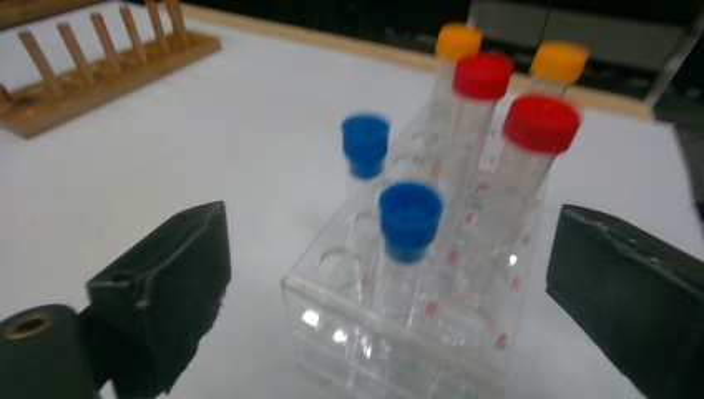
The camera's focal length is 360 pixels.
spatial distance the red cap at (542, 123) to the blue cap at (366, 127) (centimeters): 5.3
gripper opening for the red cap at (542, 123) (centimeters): 1.9
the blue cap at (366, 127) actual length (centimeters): 2.2
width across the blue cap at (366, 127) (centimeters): 1.4
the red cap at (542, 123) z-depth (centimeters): 10.4
